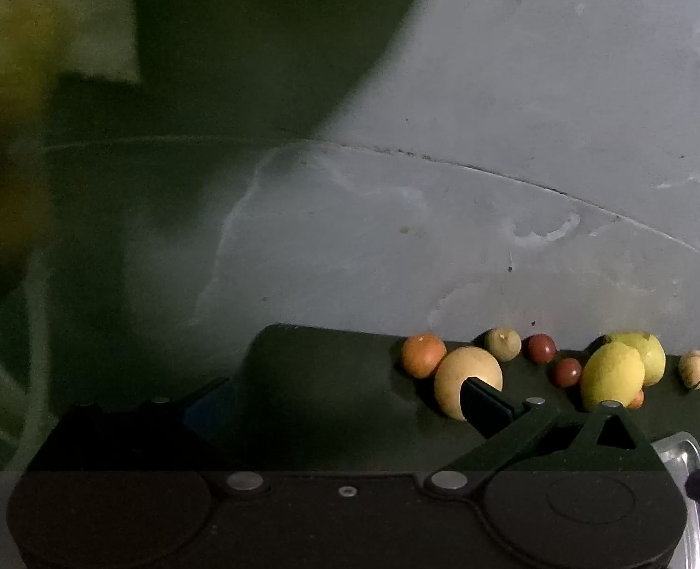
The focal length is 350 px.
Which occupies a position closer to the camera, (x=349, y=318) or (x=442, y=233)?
(x=442, y=233)

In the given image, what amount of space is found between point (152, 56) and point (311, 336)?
20.9 centimetres

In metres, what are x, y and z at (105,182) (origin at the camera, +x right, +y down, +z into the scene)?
(-0.152, -0.065, 0.172)

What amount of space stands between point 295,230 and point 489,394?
0.135 metres

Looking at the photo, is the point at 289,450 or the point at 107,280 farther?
the point at 107,280

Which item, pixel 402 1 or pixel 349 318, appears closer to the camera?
pixel 402 1

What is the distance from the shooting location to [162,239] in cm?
20.4

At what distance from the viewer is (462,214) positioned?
7.25 inches

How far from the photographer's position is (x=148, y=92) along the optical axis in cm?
13.5

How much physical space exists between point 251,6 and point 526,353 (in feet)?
0.975

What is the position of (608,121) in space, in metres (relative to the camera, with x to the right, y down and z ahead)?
(0.136, -0.088, 0.132)

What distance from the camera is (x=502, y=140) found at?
15.1 cm

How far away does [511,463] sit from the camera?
0.066 metres

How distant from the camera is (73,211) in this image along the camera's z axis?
18.5 cm

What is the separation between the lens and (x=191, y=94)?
13.9 cm

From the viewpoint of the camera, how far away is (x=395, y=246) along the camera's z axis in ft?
0.664

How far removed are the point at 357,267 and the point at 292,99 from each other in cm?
10.9
